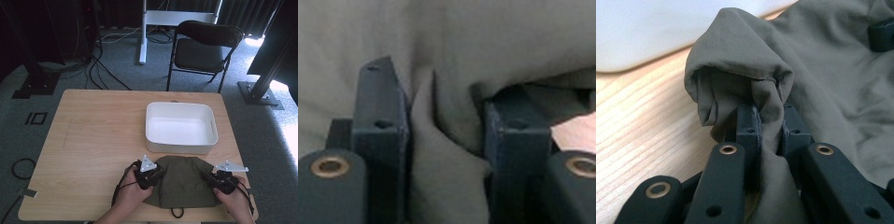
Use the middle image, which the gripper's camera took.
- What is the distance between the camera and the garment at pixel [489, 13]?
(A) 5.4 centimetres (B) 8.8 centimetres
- (B)
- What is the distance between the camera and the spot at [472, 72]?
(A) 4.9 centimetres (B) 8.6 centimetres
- (B)
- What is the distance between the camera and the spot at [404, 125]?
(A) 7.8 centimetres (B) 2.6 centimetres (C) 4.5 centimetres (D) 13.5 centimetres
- (A)
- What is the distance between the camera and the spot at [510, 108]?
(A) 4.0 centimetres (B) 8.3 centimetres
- (B)
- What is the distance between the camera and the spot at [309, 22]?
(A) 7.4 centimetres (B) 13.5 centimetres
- (B)
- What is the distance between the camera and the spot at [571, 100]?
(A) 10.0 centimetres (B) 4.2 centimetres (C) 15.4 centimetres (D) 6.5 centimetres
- (A)
